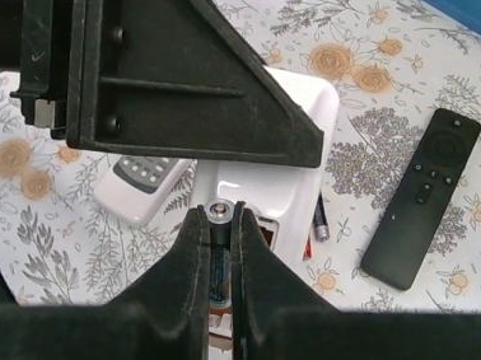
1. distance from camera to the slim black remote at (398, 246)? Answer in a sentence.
The slim black remote at (398, 246) has a depth from the camera of 14.2 inches.
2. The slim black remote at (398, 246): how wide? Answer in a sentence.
The physical width of the slim black remote at (398, 246) comes out to 1.4 inches.
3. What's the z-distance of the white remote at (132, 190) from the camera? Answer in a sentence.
The depth at the white remote at (132, 190) is 15.9 inches.
